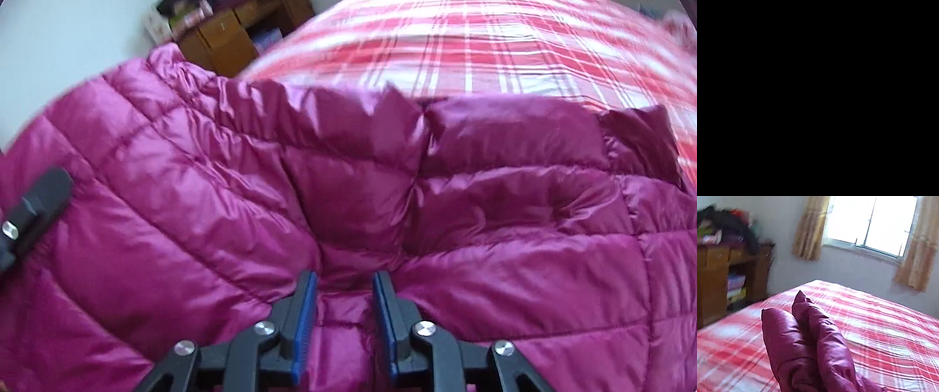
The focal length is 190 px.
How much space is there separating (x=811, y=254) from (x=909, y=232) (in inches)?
46.72

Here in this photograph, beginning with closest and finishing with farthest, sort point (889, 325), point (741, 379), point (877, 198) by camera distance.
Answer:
point (741, 379), point (889, 325), point (877, 198)

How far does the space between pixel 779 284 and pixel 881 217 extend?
153.5 centimetres

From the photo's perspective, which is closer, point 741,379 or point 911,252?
point 741,379

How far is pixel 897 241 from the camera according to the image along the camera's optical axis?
2032 mm

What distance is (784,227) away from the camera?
225.6 centimetres

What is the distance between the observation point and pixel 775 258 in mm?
2360

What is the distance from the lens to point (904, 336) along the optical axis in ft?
2.173

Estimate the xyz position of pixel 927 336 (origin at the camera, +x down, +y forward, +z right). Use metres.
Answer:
(0.173, 0.733, 0.505)

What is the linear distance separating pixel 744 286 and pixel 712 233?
0.798 meters

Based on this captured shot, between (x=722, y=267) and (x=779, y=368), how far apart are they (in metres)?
1.663

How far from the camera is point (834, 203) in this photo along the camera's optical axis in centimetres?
214.5

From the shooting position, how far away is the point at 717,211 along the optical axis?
1.533 metres

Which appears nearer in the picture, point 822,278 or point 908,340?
point 908,340

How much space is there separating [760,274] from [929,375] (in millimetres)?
2095

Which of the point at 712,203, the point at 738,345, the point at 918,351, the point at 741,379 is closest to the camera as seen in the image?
the point at 741,379

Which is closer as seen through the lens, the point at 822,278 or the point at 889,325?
the point at 889,325

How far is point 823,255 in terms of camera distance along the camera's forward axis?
2216 mm

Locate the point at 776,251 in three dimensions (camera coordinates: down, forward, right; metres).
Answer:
(-0.568, 2.339, -0.527)

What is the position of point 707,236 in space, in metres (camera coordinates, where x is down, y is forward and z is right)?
(-0.524, 1.258, -0.871)

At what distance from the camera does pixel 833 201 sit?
6.960 feet

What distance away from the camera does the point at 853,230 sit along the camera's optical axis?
84.75 inches

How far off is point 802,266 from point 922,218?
60.82 inches
